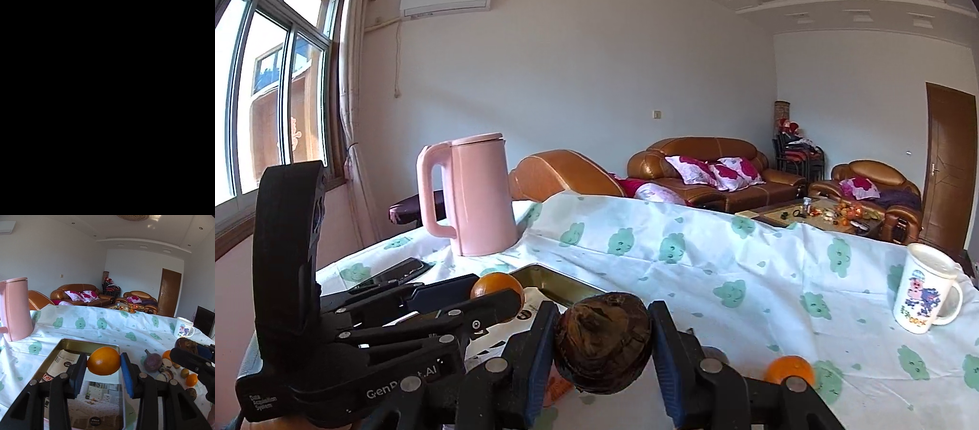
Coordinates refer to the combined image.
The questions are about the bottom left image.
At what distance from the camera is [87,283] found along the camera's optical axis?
147.46 inches

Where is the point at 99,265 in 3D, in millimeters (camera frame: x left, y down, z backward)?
(313, -2505, -4137)

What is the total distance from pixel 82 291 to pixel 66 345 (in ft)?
10.013

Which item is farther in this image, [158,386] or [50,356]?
[50,356]

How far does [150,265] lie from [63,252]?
134.51 inches

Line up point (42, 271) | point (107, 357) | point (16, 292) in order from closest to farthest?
point (107, 357)
point (16, 292)
point (42, 271)

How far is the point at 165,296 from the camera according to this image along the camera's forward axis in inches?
152.50

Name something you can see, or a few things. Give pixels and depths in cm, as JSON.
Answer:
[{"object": "cloud-print tabletop", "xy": [106, 328], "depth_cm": 44.2}, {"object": "kettle", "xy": [15, 309], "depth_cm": 24.4}, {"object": "orange", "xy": [103, 360], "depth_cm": 10.6}, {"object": "tin tray", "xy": [89, 344], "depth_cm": 25.6}, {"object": "mug", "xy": [183, 329], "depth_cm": 41.4}]

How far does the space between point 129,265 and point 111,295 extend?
1639 millimetres

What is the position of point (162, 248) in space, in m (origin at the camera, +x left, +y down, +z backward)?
(-2.111, -2.876, -2.870)

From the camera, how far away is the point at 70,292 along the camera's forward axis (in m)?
2.466

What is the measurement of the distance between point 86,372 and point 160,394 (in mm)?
185

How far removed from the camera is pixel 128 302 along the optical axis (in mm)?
3472

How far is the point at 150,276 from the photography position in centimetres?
390.6

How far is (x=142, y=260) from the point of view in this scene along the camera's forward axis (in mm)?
3825

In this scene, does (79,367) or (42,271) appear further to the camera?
(42,271)

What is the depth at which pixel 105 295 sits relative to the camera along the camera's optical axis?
3723 mm

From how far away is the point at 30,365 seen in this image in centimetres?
18.5
